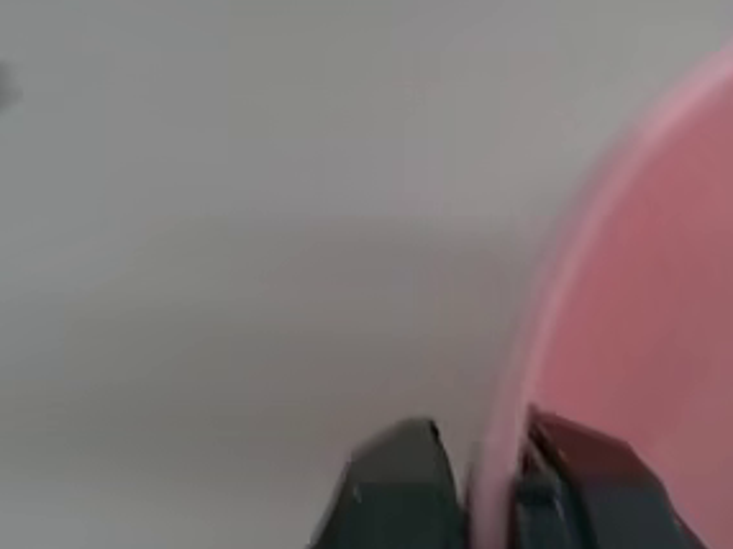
Question: Could you estimate how far point 493,545 is from the camera?
Answer: 7.6 cm

Question: What's the as-the-crow-flies distance from point 403,455 to point 601,457?
Answer: 1.5 cm

Question: What depth would a depth sensor at the camera report for point 708,83?
Answer: 8.9 cm

